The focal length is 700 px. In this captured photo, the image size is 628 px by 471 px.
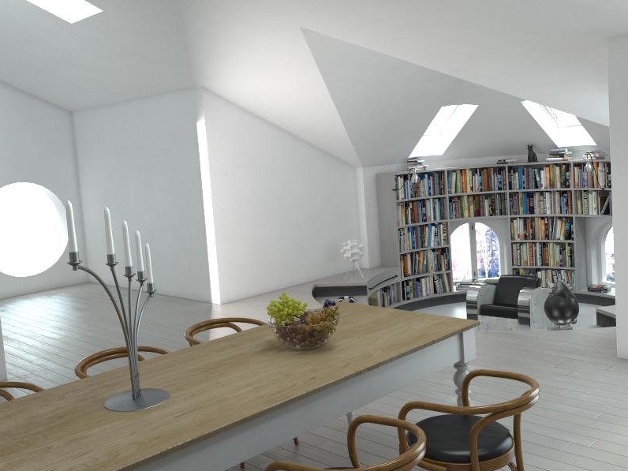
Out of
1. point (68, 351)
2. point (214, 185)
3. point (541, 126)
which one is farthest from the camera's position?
point (541, 126)

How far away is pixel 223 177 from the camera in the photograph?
8455mm

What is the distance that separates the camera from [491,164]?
10.6 metres

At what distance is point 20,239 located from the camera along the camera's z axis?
1695 centimetres

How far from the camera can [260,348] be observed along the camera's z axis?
11.7 ft

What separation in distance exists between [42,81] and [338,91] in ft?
14.2

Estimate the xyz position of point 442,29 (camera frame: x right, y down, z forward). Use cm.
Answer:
(104, -167, 561)

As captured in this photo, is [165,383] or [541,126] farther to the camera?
[541,126]

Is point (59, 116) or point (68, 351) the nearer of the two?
point (68, 351)

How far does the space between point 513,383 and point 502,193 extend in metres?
5.89

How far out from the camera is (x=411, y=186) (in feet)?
33.7

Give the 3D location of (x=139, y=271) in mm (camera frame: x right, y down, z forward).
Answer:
(-758, 153, 3038)

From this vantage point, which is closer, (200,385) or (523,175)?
(200,385)

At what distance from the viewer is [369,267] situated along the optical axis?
10230 millimetres

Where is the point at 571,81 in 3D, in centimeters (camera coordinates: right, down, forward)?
(223, -133, 602)

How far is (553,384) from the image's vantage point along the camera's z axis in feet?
16.4

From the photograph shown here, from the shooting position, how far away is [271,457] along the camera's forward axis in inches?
163

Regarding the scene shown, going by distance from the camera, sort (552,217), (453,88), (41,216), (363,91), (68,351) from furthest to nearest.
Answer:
1. (41,216)
2. (552,217)
3. (453,88)
4. (363,91)
5. (68,351)

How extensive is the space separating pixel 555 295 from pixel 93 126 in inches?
269

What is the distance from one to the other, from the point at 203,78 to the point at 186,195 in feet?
5.08

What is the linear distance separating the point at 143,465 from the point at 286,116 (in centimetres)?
657

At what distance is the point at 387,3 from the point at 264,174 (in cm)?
386

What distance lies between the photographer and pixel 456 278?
27.0 m
